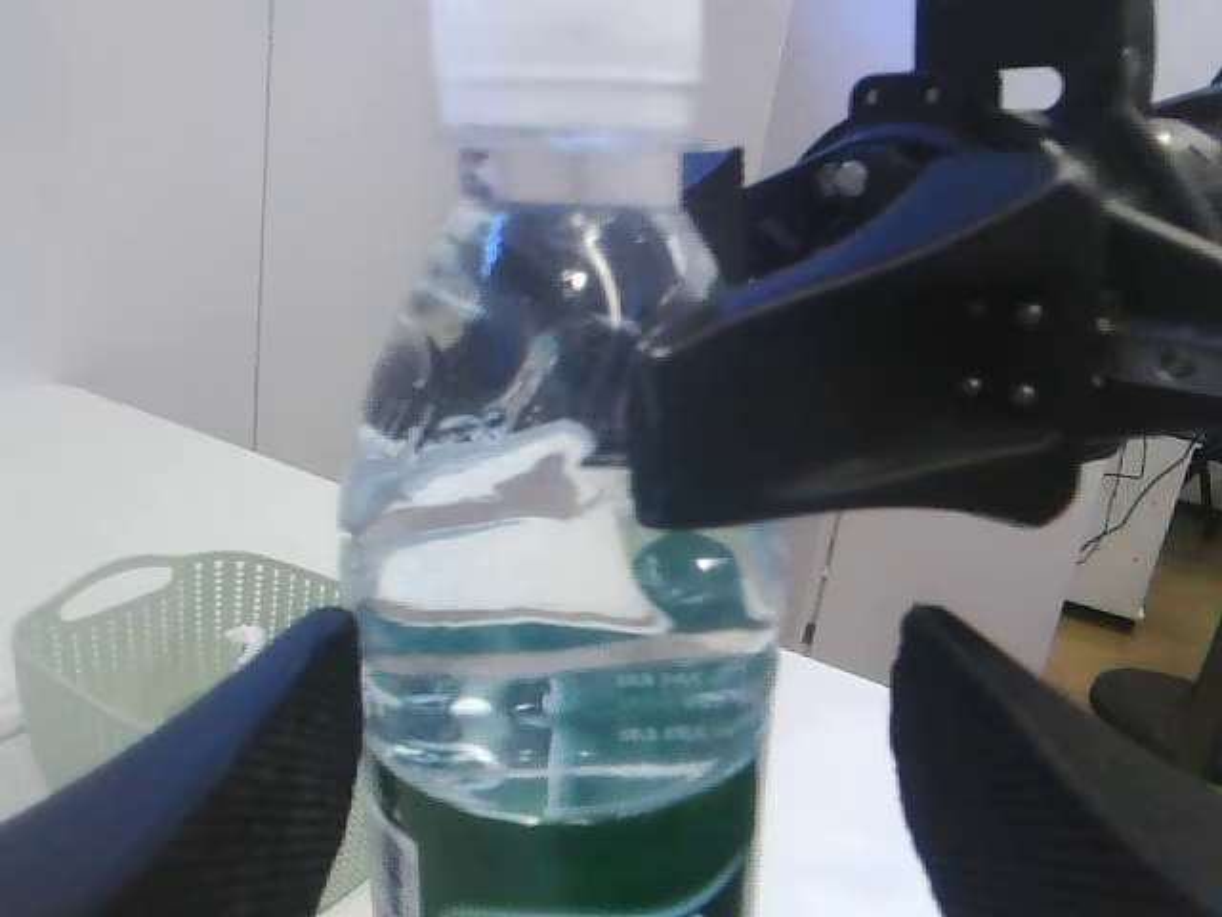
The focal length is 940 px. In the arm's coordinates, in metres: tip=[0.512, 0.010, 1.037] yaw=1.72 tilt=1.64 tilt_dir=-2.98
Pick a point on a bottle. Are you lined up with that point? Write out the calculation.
Bottle: at (564, 575)
Going straight down, the gripper lands at: (629, 675)
Gap right in the picture ≈ -0.010 m
Gap up in the picture ≈ 0.000 m
Picture right, in the arm's axes = (cos(yaw), sin(yaw)) = (cos(1.72), sin(1.72)) = (-0.149, 0.989)
Picture up, in the arm's axes = (-sin(yaw), cos(yaw)) = (-0.989, -0.149)
Move = gap right × picture right + gap up × picture up = -0.010 × (-0.149, 0.989) + 0.000 × (-0.989, -0.149) = (0.001, -0.010) m
Goal = tip + move = (0.512, 0.010) + (0.001, -0.010) = (0.513, 0.000) m
Length of the move = √(0.001² + (-0.010)²) = 0.010 m
Lined up (within 0.02 m)? 0.010 < 0.02, so yes
